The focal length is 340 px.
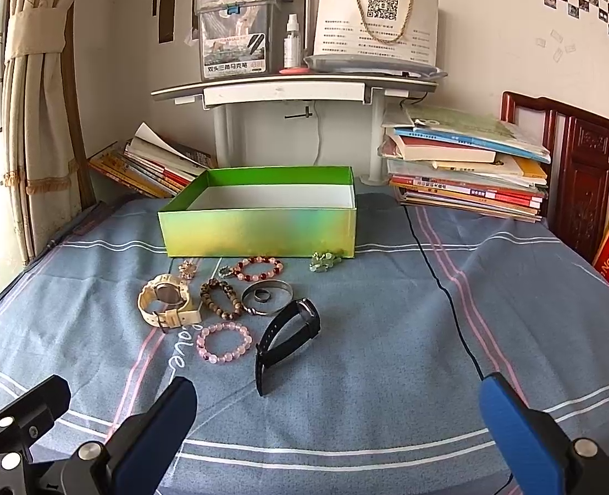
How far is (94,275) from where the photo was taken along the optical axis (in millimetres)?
446

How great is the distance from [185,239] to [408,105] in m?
0.519

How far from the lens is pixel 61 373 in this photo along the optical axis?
0.927 feet

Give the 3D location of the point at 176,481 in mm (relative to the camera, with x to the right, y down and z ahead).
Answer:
(-104, 173, 199)

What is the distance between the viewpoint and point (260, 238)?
1.498 feet

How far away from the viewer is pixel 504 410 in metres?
0.079

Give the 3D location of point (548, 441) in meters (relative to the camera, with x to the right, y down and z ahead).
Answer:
(0.059, 0.047, 0.056)

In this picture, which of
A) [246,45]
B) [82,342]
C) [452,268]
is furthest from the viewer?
[246,45]

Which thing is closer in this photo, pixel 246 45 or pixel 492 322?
pixel 492 322

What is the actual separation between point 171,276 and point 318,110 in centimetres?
55.4

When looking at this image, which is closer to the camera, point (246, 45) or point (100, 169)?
point (246, 45)

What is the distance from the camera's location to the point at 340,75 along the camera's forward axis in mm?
469

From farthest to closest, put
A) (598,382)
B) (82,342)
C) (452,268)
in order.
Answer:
1. (452,268)
2. (82,342)
3. (598,382)

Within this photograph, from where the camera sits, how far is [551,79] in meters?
0.641

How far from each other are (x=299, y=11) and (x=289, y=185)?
14.26 inches

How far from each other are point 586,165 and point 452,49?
0.513 meters

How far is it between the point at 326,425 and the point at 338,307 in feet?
0.503

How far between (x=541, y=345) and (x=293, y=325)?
0.905 ft

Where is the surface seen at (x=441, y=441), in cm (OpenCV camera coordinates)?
(10.5, 15.0, 21.7)

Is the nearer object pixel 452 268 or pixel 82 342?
pixel 82 342

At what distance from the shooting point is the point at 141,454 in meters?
0.067

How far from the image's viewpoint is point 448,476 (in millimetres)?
190

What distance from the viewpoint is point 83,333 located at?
0.340m
